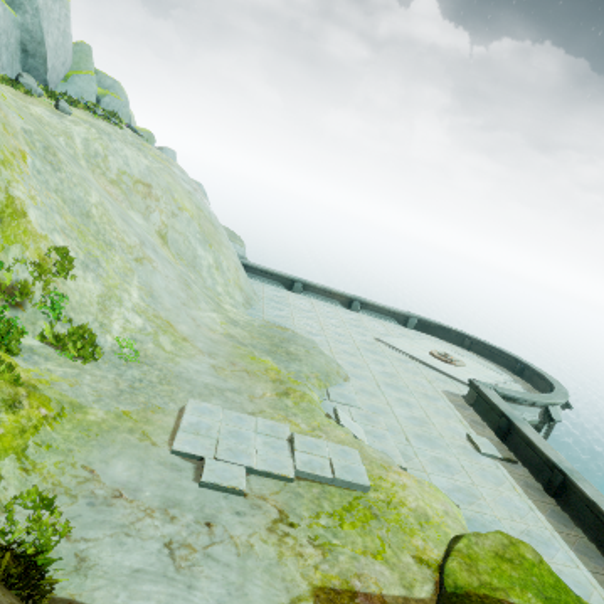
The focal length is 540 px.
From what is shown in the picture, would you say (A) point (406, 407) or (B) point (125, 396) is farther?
(A) point (406, 407)

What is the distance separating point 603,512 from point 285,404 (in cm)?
855

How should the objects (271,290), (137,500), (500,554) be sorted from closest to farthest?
(137,500) → (500,554) → (271,290)

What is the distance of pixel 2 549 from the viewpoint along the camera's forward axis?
5460 mm

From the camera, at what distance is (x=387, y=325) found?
32157 mm

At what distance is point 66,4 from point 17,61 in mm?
3949

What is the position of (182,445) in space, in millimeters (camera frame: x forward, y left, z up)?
(9913, 2250, -2766)

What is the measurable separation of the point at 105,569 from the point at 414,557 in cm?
512

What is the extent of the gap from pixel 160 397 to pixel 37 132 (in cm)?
958

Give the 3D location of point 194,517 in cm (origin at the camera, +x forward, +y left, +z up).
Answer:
(812, 170, -345)

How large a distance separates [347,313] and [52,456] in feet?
79.2

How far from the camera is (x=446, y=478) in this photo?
1380cm

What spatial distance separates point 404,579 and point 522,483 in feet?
28.2

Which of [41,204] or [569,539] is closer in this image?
[569,539]

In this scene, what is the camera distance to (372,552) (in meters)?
8.53

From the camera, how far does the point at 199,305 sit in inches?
744

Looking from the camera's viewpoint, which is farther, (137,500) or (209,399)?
(209,399)

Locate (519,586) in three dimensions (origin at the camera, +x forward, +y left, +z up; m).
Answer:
(8.62, -3.82, -5.00)

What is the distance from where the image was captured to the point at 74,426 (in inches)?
375

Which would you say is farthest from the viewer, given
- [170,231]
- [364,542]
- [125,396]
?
[170,231]

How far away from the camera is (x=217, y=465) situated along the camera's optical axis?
376 inches

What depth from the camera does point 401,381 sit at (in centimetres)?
2157

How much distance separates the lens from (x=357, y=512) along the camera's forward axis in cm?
964
